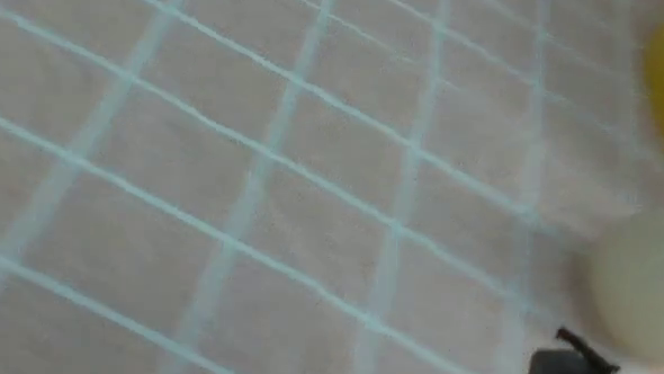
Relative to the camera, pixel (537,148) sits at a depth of 0.39 metres.
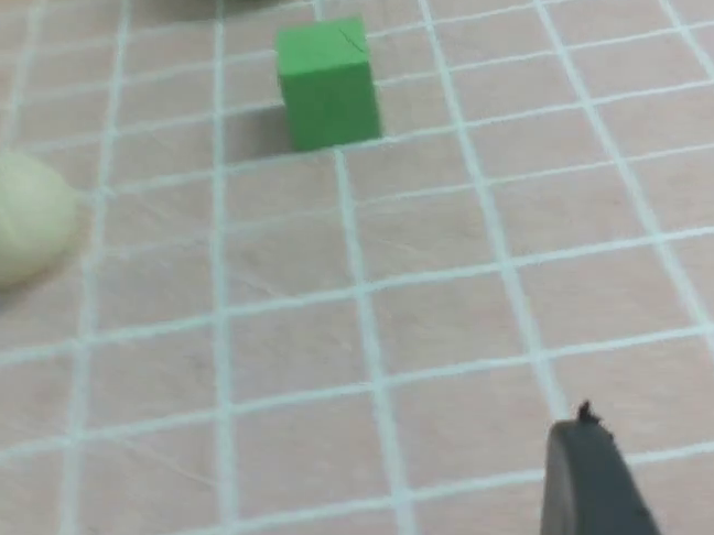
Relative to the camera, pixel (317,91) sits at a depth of 0.37 metres.
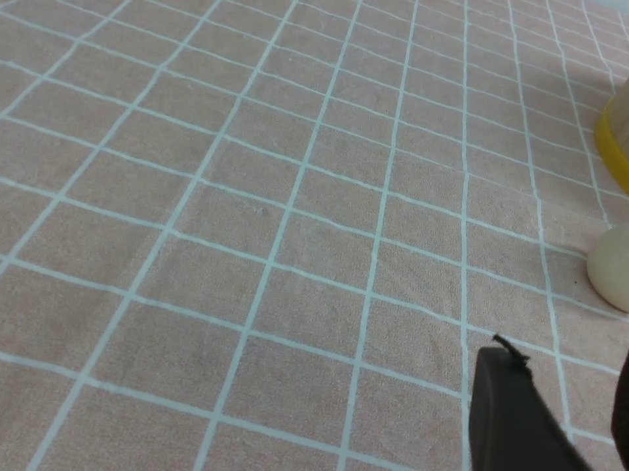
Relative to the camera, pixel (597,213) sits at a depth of 0.38 metres.
